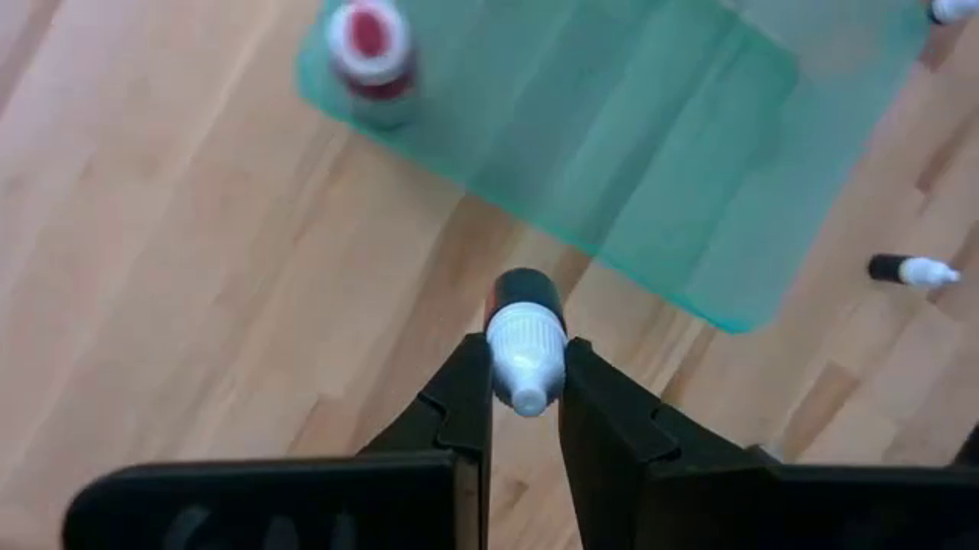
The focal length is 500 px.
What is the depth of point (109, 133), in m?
0.26
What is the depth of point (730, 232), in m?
0.31
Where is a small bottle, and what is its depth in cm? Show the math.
Location: (525, 318)
Endpoints: (491, 348), (566, 336)
Apparent size = √((566 - 491)² + (348 - 336)²) = 76 px
Real size ≈ 1.6 cm
Distance from the camera = focal length × real size / apparent size = 500 × 1.6 / 76 = 10.5 cm
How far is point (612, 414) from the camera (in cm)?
7.0
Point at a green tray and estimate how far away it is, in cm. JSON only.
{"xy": [653, 122], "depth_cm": 29.5}
